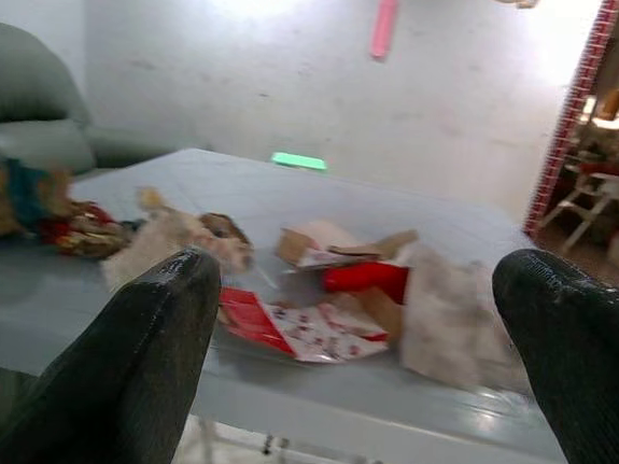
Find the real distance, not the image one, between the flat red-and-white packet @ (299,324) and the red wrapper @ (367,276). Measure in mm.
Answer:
Approximately 97 mm.
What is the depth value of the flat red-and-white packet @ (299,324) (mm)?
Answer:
Approximately 408 mm.
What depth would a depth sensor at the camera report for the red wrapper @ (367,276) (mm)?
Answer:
Approximately 460 mm.
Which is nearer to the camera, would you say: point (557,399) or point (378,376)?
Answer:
Point (557,399).
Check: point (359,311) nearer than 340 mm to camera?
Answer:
Nope.
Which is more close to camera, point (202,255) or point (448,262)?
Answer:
Point (202,255).
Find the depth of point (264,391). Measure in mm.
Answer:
Approximately 329 mm.
